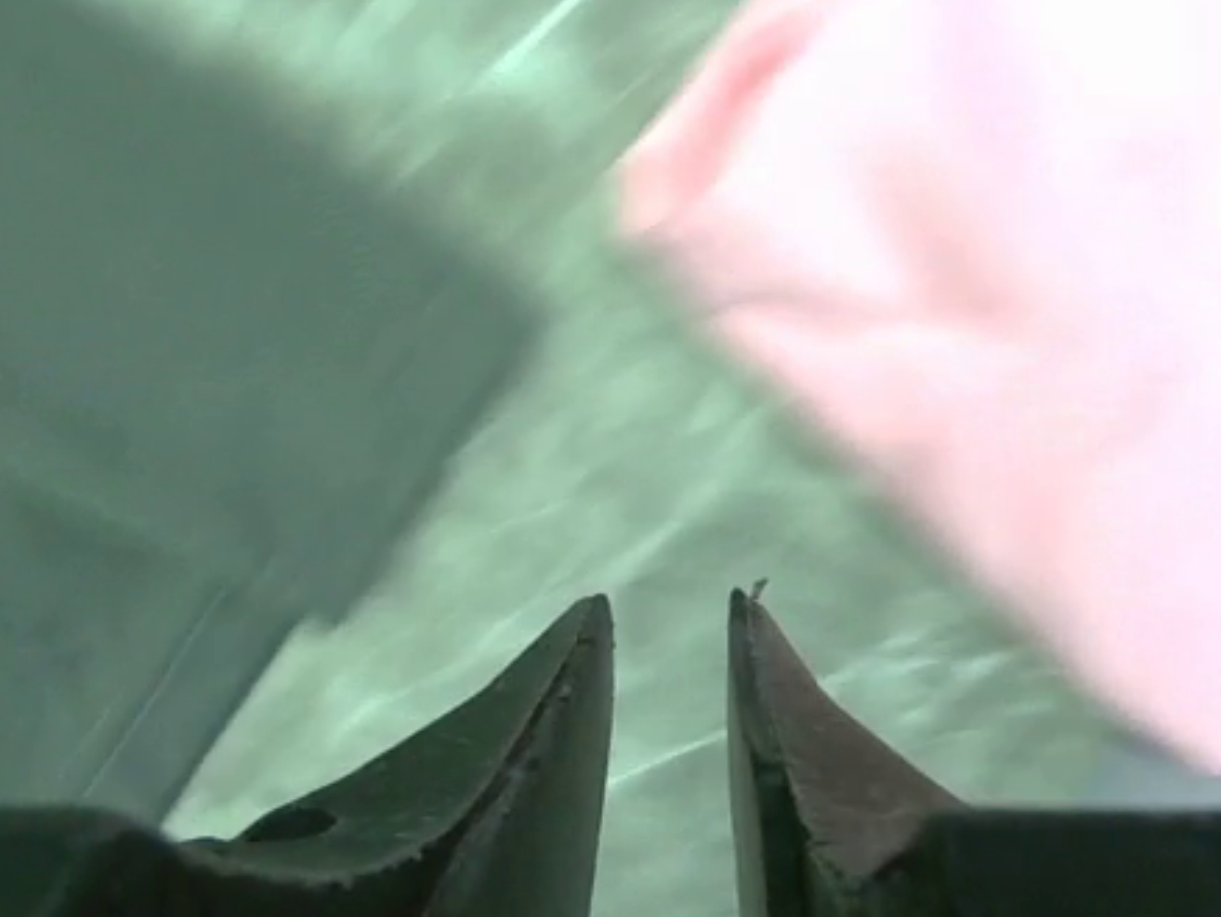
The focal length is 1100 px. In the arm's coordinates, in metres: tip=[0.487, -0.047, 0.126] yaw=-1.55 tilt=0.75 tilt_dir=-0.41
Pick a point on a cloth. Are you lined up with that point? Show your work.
Cloth: at (1102, 174)
Spot straight below the gripper: (508, 479)
Offset right in the picture ≈ 0.138 m
Offset up in the picture ≈ 0.070 m
Picture right, in the arm's axes = (cos(yaw), sin(yaw)) = (cos(-1.55), sin(-1.55)) = (0.021, -1.000)
Picture up, in the arm's axes = (-sin(yaw), cos(yaw)) = (1.000, 0.021)
Move = offset right * picture right + offset up * picture up = 0.138 * (0.021, -1.000) + 0.070 * (1.000, 0.021) = (0.073, -0.137) m
New position = tip + move = (0.487, -0.047) + (0.073, -0.137) = (0.560, -0.184) m
Length of the move = sqrt(0.073^2 + (-0.137)^2) = 0.155 m
Lined up (within 0.02 m)? 0.155 >= 0.02, so no
